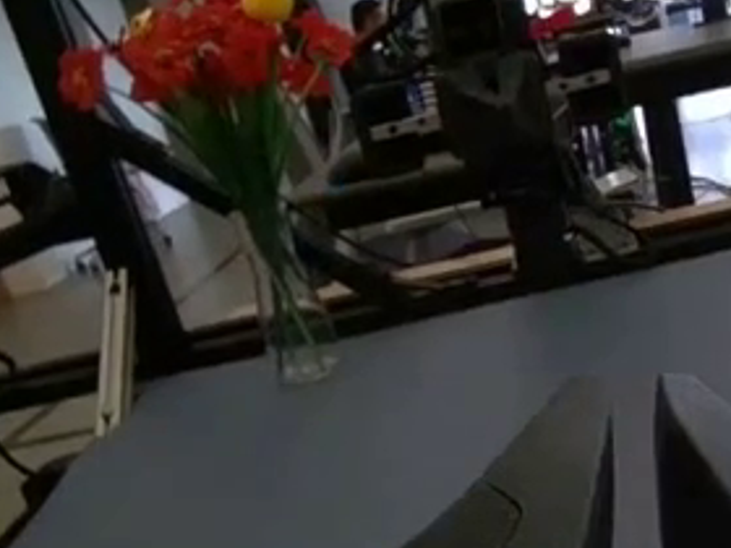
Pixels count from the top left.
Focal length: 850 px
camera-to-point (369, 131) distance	0.60m
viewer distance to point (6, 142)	5.37m
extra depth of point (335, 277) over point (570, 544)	0.71m
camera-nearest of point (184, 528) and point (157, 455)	point (184, 528)
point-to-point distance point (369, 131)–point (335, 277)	0.20m
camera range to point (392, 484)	0.51m
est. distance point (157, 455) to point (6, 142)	5.14m
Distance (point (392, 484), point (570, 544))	0.45m
